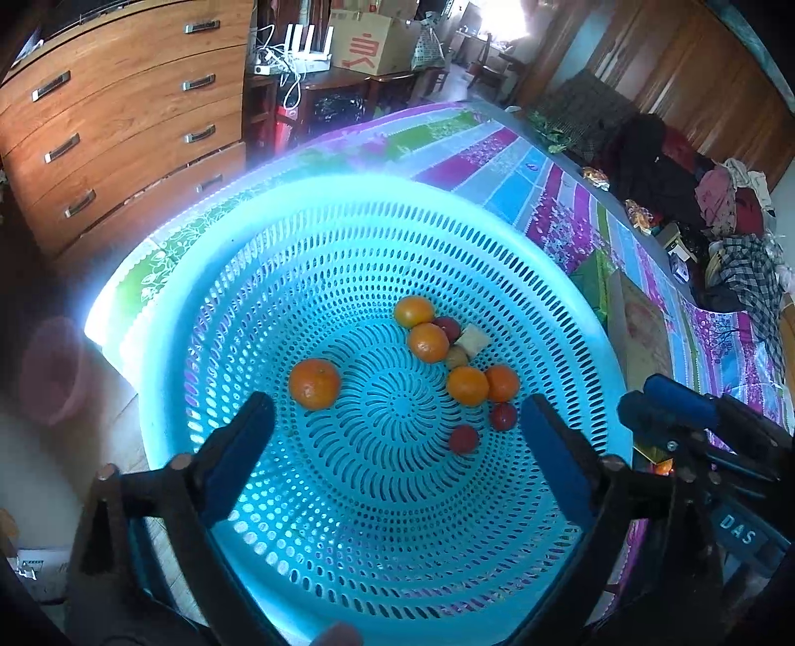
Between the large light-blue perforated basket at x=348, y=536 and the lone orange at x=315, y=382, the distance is twelve centimetres.
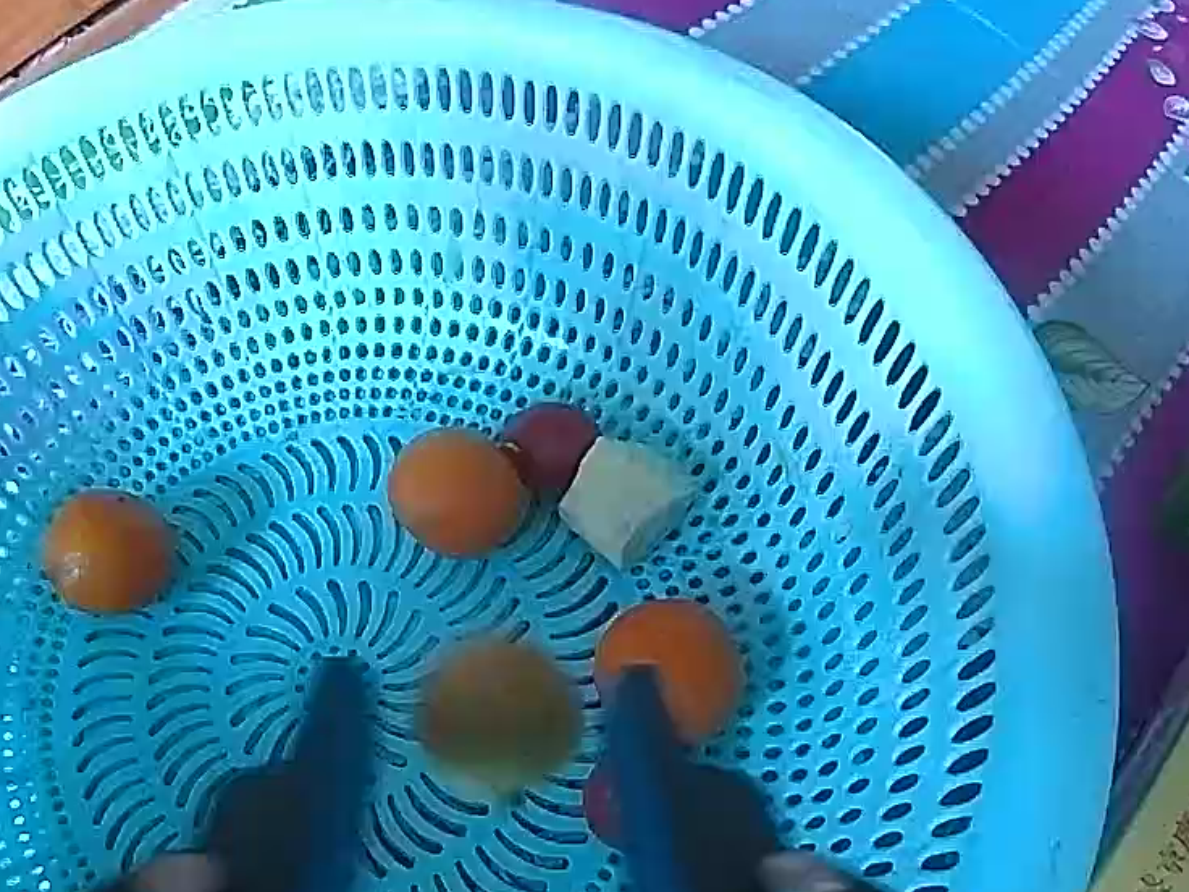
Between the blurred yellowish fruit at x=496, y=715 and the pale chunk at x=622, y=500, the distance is nine centimetres.
